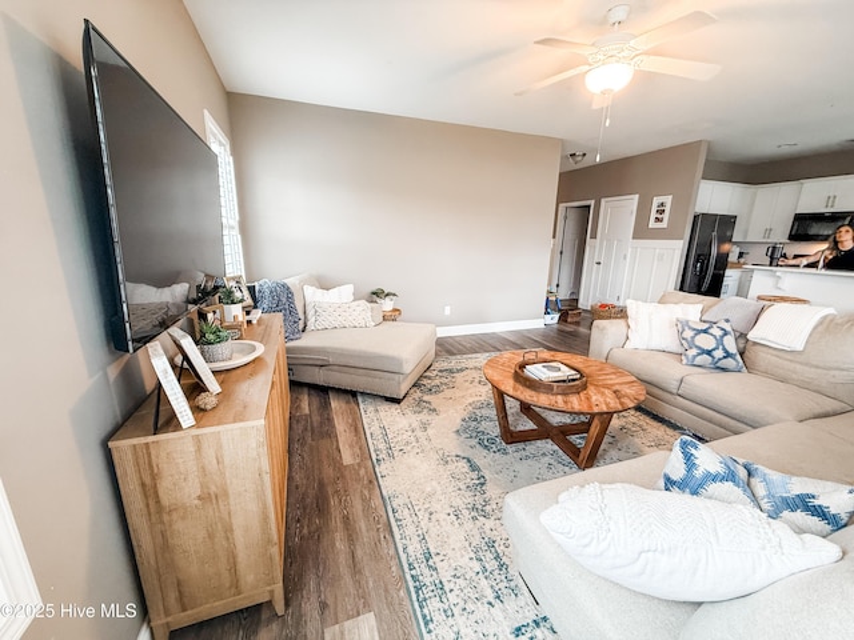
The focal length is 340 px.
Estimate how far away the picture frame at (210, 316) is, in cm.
187.4
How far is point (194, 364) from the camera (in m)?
1.15
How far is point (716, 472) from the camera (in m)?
0.89
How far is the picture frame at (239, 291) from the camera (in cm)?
239.0
